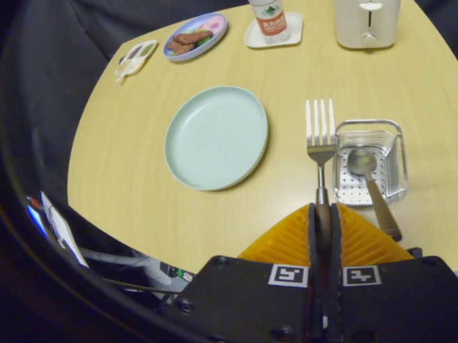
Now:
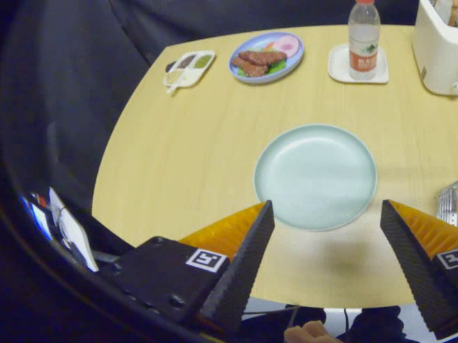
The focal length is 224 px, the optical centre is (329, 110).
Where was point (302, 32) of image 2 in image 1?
[231, 11]
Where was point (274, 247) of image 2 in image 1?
[178, 208]
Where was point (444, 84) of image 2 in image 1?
[354, 37]
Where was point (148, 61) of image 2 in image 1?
[108, 59]
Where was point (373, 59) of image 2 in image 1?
[279, 21]
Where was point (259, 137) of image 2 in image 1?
[178, 107]
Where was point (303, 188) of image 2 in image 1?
[206, 148]
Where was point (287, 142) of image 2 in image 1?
[196, 107]
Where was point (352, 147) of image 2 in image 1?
[250, 105]
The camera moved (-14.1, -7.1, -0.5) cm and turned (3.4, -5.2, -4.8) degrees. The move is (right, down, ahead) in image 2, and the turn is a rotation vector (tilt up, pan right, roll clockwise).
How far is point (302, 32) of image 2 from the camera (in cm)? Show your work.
Same point in image 1: (231, 11)
Lens distortion: too large to triangulate
Depth by eye ≈ 65.6 cm
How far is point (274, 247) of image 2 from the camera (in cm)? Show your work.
Same point in image 1: (178, 208)
Lens distortion: too large to triangulate
Depth by eye ≈ 28.4 cm
